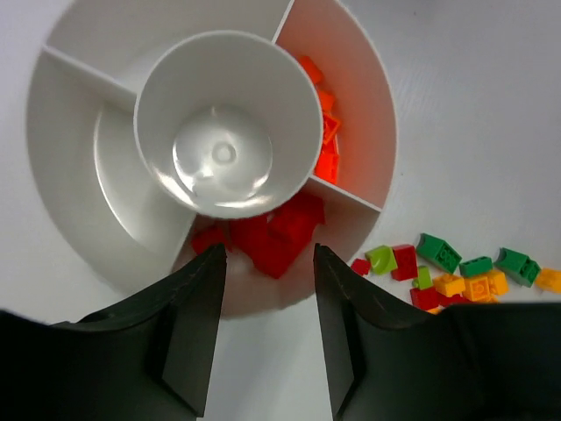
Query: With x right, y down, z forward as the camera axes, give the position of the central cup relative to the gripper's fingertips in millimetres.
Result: (-18, -57, 7)
